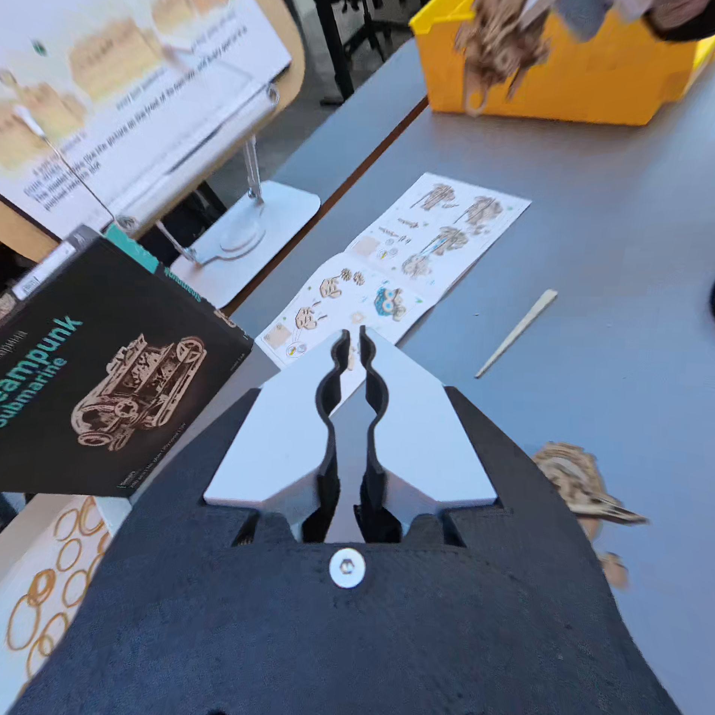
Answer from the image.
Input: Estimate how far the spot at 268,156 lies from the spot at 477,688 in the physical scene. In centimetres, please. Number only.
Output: 273.5
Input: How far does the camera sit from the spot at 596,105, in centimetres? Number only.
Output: 32.2
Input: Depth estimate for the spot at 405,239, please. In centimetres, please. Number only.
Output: 34.8
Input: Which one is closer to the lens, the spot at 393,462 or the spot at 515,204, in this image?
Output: spot at 393,462
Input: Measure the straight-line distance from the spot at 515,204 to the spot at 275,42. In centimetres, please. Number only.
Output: 29.4
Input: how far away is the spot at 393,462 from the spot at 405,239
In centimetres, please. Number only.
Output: 32.3
